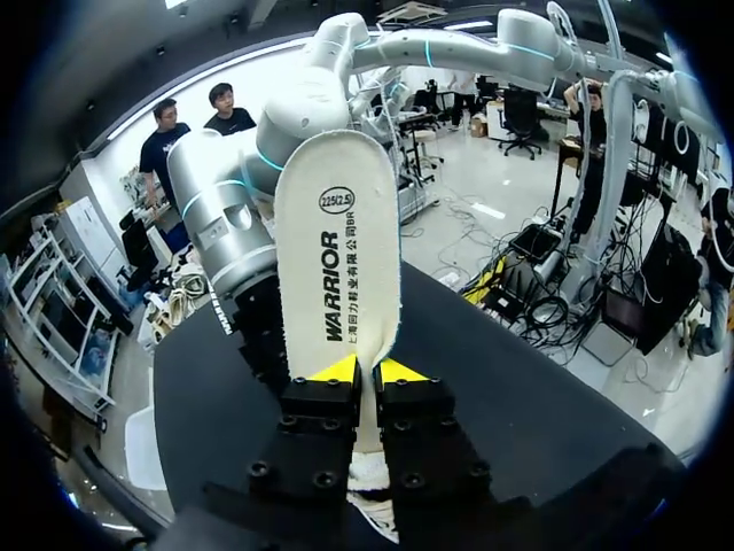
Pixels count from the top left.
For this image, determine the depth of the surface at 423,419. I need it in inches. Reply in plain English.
The estimated depth of the surface at 423,419 from the camera is 3 inches.
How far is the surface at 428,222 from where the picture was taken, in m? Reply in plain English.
Looking through the camera, the surface at 428,222 is about 1.91 meters away.
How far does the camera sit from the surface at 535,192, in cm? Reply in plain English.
The surface at 535,192 is at a depth of 193 centimeters.
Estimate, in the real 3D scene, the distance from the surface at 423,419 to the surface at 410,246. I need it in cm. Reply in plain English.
The estimated distance from the surface at 410,246 to the surface at 423,419 is 171 centimeters.
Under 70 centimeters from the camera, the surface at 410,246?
No.
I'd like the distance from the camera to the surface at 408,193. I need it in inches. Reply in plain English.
In camera coordinates, the surface at 408,193 has a depth of 69 inches.
